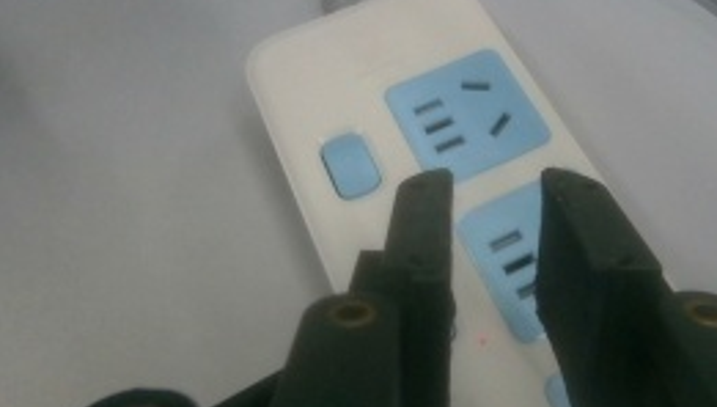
Q: Compute the norm of the vector from the surface at (276, 248) to the surface at (45, 147).
A: 8.5 cm
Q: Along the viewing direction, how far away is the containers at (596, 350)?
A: The camera can't see the containers from here.
Q: the depth at the strip at (317, 83)?
A: 16.5 cm
Q: The surface at (589, 358) closer than the surface at (116, 70)?
A: Yes
